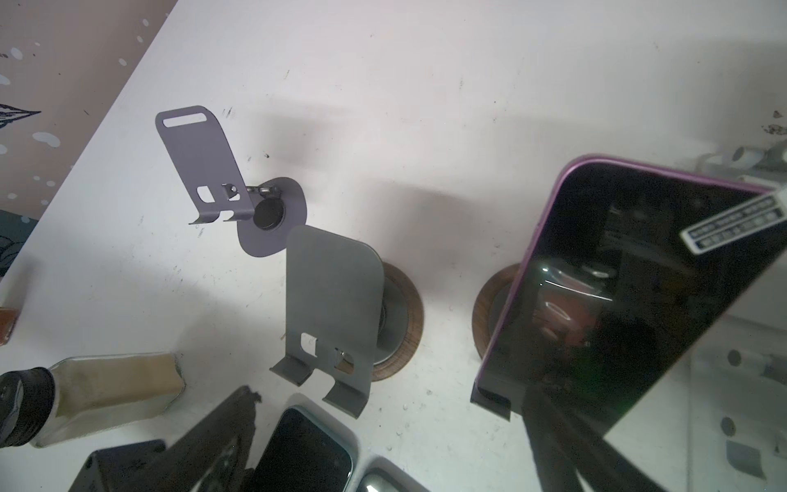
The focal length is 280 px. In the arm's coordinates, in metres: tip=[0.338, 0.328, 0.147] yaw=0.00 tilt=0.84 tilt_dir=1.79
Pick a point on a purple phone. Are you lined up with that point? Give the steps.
Purple phone: pixel (613, 301)
Where the gripper would land if lowered straight down: (429, 369)
Error right in the picture ≈ 0.090 m
Error up in the picture ≈ 0.033 m
Picture right, in the arm's axes = (cos(yaw), sin(yaw)) = (cos(0.00), sin(0.00)) = (1.000, 0.000)
Picture up, in the arm's axes = (-sin(yaw), cos(yaw)) = (0.000, 1.000)
Move = error right · picture right + error up · picture up = 0.090 · (1.000, 0.000) + 0.033 · (0.000, 1.000) = (0.090, 0.033) m
New position = tip + move = (0.338, 0.328) + (0.090, 0.033) = (0.428, 0.361) m
Distance to move = √(0.090² + 0.033²) = 0.096 m
Lined up (within 0.02 m)? 0.096 ≥ 0.02, so no
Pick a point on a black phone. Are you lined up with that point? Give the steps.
Black phone: pixel (307, 460)
Where the gripper would land if lowered straight down: (429, 369)
Error right in the picture ≈ -0.097 m
Error up in the picture ≈ -0.061 m
Picture right, in the arm's axes = (cos(yaw), sin(yaw)) = (cos(0.00), sin(0.00)) = (1.000, 0.000)
Picture up, in the arm's axes = (-sin(yaw), cos(yaw)) = (0.000, 1.000)
Move = error right · picture right + error up · picture up = -0.097 · (1.000, 0.000) + (-0.061) · (0.000, 1.000) = (-0.097, -0.061) m
New position = tip + move = (0.338, 0.328) + (-0.097, -0.061) = (0.241, 0.267) m
Distance to move = √((-0.097)² + (-0.061)²) = 0.115 m
Lined up (within 0.02 m)? 0.115 ≥ 0.02, so no
